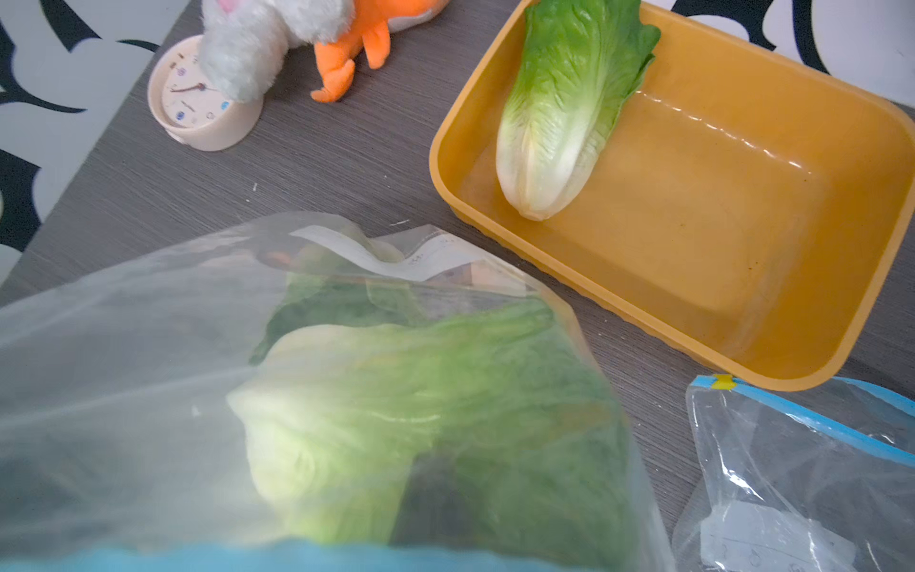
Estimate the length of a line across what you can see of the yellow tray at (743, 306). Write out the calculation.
Physical span ≈ 24.1 cm
Opposite edges: (614, 312), (736, 37)
Apparent span = sqrt((736 - 614)^2 + (312 - 37)^2) = 301 px
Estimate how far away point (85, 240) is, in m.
0.398
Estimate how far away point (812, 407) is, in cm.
27.9
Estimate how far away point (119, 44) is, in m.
0.458
